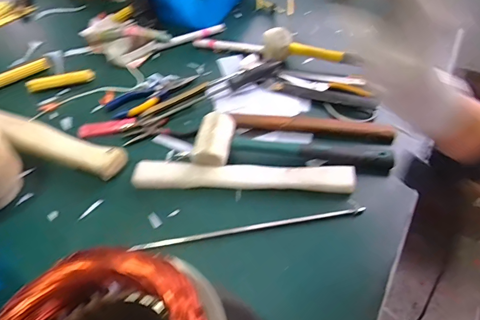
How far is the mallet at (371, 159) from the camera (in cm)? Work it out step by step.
Edge pixels: (195, 137), (393, 155)
Real size ≈ 28.6 cm
Size in pixels = √((393 − 195)² + (155 − 137)²) = 199 px
Focal length ≈ 350 px
Distance = focal length × real size ÷ size in pixels = 350 × 28.6 ÷ 199 = 50.3 cm
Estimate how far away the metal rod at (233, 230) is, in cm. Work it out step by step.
Edge pixels: (129, 248), (365, 209)
Real size ≈ 30.5 cm
Size in pixels = √((365 − 129)² + (248 − 209)²) = 239 px
Distance = focal length × real size ÷ size in pixels = 350 × 30.5 ÷ 239 = 44.7 cm
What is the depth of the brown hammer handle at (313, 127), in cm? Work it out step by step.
Edge pixels: (232, 117), (396, 135)
Real size ≈ 25.6 cm
Size in pixels = √((396 − 232)² + (135 − 117)²) = 165 px
Distance = focal length × real size ÷ size in pixels = 350 × 25.6 ÷ 165 = 54.3 cm
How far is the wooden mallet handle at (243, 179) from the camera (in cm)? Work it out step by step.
Edge pixels: (133, 174), (356, 181)
Real size ≈ 30.8 cm
Size in pixels = √((356 − 133)² + (181 − 174)²) = 223 px
Distance = focal length × real size ÷ size in pixels = 350 × 30.8 ÷ 223 = 48.3 cm
